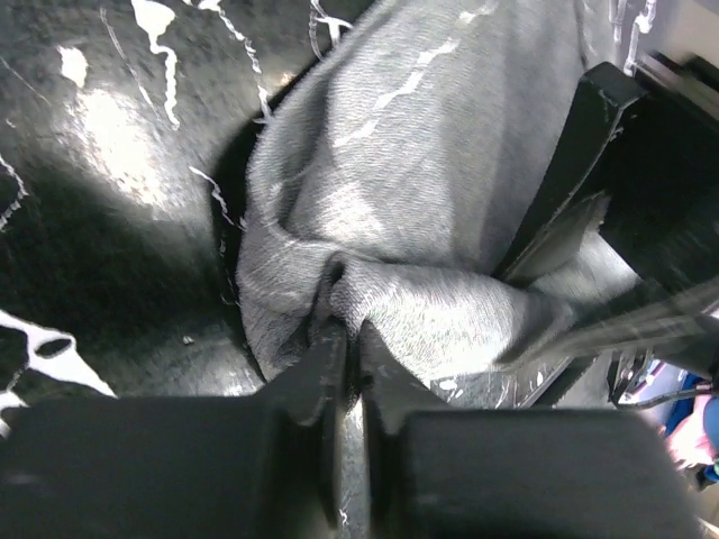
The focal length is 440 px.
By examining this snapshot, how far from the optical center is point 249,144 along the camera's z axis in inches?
4.88

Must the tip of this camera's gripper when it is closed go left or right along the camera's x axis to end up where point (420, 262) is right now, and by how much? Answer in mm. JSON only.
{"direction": "right", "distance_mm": 27}

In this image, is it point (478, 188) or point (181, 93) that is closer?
point (181, 93)

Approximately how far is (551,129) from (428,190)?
87 mm

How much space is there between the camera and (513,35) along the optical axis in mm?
181

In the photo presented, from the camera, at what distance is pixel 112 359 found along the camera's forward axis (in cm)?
11.7

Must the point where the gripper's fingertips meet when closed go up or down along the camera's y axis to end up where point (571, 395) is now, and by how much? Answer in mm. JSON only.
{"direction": "down", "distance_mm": 88}

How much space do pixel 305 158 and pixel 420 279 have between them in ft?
0.194

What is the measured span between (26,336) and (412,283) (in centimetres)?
11.1

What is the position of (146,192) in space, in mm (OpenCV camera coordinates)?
(-54, -21, 110)

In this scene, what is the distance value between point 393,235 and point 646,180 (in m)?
0.097

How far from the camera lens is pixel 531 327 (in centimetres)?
19.9

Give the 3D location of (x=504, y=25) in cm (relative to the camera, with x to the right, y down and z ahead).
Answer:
(5.8, -10.1, 17.6)

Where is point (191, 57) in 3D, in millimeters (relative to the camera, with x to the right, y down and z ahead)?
(-42, -53, 107)

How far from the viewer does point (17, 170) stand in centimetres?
9.2

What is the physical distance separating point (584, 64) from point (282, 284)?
0.640 ft

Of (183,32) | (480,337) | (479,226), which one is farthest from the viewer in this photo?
(479,226)

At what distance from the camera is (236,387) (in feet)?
0.482

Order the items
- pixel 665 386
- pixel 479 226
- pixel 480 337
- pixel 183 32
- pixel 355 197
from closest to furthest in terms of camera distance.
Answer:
pixel 183 32, pixel 355 197, pixel 480 337, pixel 479 226, pixel 665 386

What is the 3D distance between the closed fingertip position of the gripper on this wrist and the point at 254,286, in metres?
0.038

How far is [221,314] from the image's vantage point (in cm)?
13.5

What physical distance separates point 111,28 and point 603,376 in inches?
18.56

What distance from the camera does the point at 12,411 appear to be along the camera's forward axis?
0.033m

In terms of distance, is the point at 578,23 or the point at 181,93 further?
the point at 578,23

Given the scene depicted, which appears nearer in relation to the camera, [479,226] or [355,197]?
[355,197]

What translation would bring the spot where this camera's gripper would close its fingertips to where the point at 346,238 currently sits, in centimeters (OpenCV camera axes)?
(-0.3, -3.1, 0.1)

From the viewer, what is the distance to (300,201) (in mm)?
138
